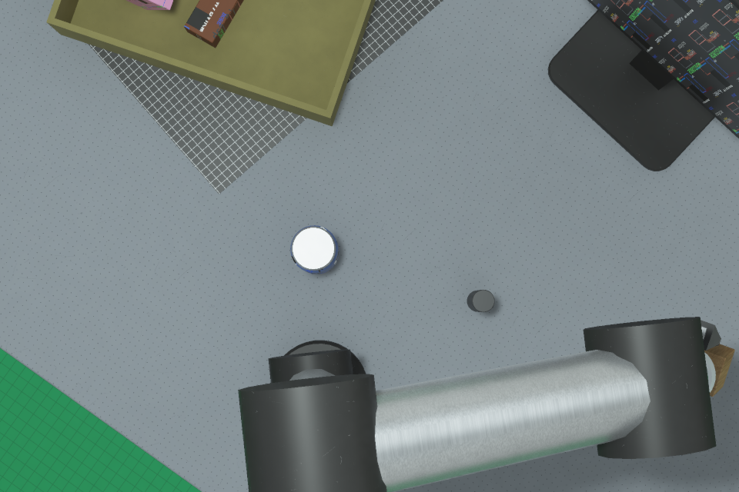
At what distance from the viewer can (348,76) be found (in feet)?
5.51

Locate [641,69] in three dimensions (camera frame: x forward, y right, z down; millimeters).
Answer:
(1672, 372, -242)

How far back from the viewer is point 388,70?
5.580 feet

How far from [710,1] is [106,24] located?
0.84 metres

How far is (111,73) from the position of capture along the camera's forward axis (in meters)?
1.70

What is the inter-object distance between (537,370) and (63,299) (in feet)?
2.94

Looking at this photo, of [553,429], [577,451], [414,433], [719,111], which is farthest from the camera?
[577,451]

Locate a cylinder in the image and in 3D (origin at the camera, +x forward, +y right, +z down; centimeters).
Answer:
[480, 300], at (159.8, 14.5, 7.2)

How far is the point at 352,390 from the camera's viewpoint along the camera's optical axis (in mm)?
874

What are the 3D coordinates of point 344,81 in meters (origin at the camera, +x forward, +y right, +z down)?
(1.643, -0.034, -0.222)

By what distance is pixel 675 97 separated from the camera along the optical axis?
1.69 metres

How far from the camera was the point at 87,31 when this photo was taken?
162.8cm

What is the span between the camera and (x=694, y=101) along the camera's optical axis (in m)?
1.69

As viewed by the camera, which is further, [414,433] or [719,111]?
[719,111]

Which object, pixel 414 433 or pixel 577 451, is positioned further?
pixel 577 451

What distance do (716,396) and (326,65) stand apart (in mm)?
705

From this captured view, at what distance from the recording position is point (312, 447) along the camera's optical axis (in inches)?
33.80

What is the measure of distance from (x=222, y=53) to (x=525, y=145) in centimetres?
43.9
